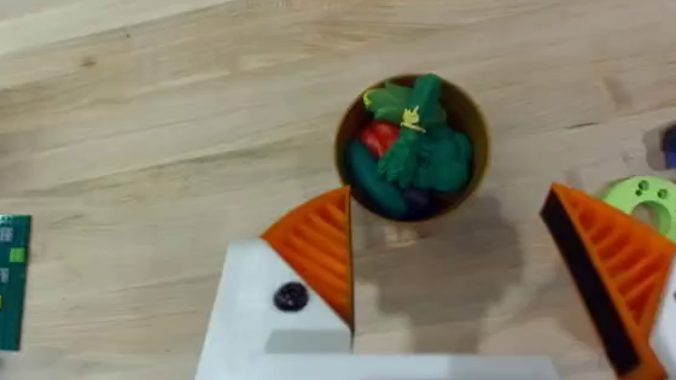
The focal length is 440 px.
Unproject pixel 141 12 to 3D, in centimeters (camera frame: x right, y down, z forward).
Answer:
(-24.2, -21.9, 54.8)

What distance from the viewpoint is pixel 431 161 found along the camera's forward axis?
411 millimetres

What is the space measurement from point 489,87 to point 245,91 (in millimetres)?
273

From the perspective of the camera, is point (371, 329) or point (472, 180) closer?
point (472, 180)

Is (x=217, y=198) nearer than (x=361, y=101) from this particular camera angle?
No

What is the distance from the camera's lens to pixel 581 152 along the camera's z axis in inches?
17.89

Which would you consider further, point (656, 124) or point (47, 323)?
point (47, 323)

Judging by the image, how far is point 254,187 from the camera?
49.6cm

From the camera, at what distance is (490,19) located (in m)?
0.49

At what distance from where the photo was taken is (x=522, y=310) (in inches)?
17.27

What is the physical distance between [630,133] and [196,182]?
46.7 centimetres

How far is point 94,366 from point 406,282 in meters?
0.36

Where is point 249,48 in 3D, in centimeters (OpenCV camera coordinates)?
(-10.5, -16.6, 52.2)

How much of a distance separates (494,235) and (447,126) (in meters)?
0.12

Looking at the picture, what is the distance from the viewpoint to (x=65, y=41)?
0.56 meters

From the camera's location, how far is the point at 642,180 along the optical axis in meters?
0.43

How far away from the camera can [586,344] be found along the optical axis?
1.402ft

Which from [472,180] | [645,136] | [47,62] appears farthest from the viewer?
[47,62]

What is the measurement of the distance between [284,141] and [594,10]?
1.186 feet

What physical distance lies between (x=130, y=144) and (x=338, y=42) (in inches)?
10.71

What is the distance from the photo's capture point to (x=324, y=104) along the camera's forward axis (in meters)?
0.50

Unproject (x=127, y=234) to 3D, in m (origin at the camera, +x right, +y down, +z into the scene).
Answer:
(-0.244, 0.052, 0.506)

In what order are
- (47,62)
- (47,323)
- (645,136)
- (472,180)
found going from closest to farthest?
(472,180)
(645,136)
(47,323)
(47,62)
